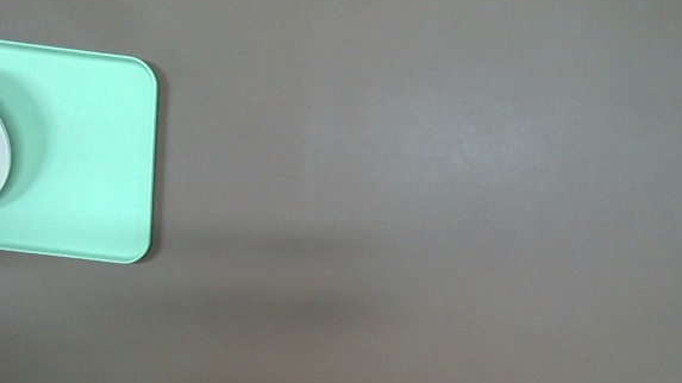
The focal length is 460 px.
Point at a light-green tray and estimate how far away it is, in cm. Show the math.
Position in the image: (77, 111)
Edge pixels: (70, 256), (79, 52)
Span in the image = √((79 − 70)² + (256 − 52)²) = 204 px
True span ≈ 26.5 cm
Distance = focal length × true span / span in the image = 460 × 26.5 / 204 = 59.8 cm
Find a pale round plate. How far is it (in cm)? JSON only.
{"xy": [4, 135], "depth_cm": 58.8}
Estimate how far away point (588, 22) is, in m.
0.58
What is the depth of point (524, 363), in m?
0.64
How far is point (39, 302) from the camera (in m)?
0.63
